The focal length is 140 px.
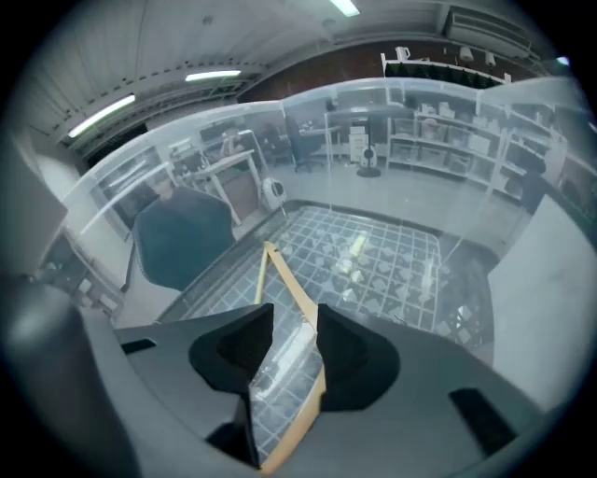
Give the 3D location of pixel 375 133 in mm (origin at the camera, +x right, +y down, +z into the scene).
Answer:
(146, -194, 212)

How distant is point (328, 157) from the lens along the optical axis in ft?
0.98

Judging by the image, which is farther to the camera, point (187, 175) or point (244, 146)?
point (244, 146)

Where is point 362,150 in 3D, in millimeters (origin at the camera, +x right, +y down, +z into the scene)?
(131, -175, 247)

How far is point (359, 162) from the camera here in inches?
10.49

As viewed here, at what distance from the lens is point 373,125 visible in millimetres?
204

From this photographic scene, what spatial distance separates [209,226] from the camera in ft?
0.84

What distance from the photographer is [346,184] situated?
0.32 m

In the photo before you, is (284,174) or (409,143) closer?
(409,143)

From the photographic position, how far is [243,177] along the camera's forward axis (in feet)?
0.90

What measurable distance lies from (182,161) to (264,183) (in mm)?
184

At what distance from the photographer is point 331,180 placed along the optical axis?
0.34 m

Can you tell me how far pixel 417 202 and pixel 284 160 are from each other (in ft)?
1.06

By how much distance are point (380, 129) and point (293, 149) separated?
21.4cm

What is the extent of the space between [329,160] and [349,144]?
0.200 ft

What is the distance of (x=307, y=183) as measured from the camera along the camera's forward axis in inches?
15.05

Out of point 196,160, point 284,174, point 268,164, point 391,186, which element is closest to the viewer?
point 196,160

